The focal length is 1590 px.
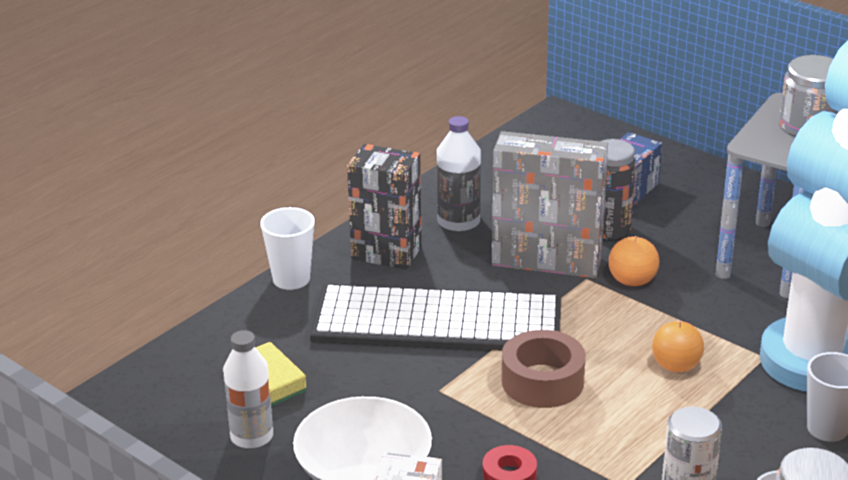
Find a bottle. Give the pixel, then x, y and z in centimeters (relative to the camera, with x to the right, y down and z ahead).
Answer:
[247,393], at (-22.8, 19.8, 204.7)

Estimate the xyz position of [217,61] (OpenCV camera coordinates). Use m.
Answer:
(-0.584, -0.505, 4.483)

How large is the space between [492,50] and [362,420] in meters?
2.557

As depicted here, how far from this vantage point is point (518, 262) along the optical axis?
2.433 meters

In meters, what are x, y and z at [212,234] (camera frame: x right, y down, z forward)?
(-0.498, -0.013, 3.731)

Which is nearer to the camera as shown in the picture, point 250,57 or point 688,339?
point 688,339

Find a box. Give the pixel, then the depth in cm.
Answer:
(548,203), 236.2 cm

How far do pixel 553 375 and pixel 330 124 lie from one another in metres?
2.129

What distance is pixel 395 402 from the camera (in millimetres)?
2087

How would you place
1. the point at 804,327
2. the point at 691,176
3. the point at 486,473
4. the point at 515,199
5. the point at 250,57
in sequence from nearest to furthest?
the point at 486,473 < the point at 804,327 < the point at 515,199 < the point at 691,176 < the point at 250,57

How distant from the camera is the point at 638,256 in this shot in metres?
2.355

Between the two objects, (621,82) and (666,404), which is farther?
(621,82)

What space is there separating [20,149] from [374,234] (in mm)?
1925

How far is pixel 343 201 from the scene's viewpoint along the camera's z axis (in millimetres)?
3846

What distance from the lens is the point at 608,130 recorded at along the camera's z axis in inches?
110.19

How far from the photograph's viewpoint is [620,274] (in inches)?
93.25

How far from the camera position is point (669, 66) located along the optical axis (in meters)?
2.704

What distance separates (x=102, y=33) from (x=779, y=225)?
295.6cm

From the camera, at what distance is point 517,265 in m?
2.436
